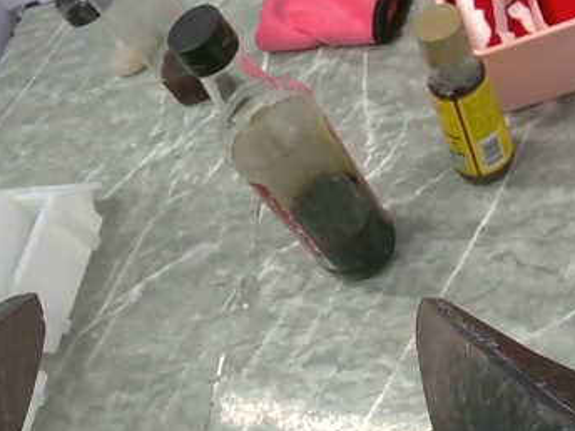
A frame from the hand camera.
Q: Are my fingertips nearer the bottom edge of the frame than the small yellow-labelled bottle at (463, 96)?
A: Yes.
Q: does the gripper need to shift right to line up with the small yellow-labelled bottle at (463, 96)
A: Yes.
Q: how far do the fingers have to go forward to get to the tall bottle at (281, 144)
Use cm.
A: 19.8 centimetres.
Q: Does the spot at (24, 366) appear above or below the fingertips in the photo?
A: Below.
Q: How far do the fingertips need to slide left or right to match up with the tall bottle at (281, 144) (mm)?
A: 22 millimetres to the right.
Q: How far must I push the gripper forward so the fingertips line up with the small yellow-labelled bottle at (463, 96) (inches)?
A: 9.9 inches.
